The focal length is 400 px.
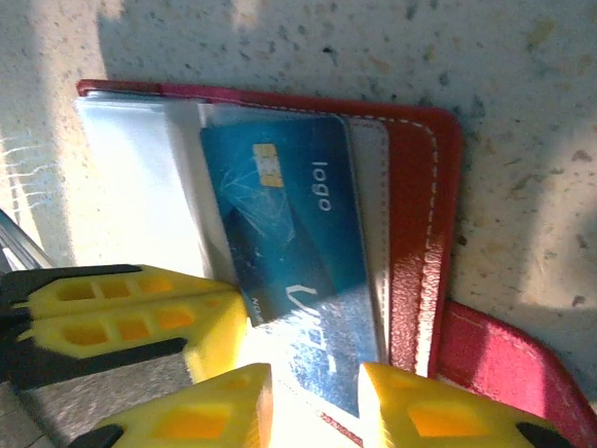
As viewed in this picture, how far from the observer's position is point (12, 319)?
0.340 feet

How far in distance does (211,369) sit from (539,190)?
0.308ft

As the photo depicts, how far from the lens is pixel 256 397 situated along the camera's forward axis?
72 millimetres

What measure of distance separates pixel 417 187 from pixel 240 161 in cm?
5.0

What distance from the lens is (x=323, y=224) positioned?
0.095 meters

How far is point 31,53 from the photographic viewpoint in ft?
0.713

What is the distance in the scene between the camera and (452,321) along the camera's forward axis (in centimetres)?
8.6

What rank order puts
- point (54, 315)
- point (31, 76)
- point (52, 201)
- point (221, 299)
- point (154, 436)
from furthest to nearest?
point (52, 201)
point (31, 76)
point (221, 299)
point (54, 315)
point (154, 436)

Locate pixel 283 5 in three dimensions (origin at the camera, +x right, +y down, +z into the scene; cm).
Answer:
(-0.3, -4.8, 9.0)

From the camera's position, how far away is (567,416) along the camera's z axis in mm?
73

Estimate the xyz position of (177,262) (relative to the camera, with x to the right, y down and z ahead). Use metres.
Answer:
(-0.047, 0.015, 0.157)

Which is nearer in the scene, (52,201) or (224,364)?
(224,364)

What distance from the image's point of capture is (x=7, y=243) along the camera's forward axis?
58.8 cm

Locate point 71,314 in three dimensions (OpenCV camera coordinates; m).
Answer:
(-0.062, 0.025, 0.110)

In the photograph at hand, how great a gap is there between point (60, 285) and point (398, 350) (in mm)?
100

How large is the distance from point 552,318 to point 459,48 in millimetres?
51

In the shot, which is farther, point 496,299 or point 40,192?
point 40,192

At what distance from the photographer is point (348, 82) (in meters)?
0.085

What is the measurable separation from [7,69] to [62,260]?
168 millimetres

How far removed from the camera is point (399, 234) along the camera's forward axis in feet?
0.271

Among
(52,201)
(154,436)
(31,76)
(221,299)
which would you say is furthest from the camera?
(52,201)

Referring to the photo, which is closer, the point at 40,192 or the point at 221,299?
the point at 221,299

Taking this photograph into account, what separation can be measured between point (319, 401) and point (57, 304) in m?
0.084
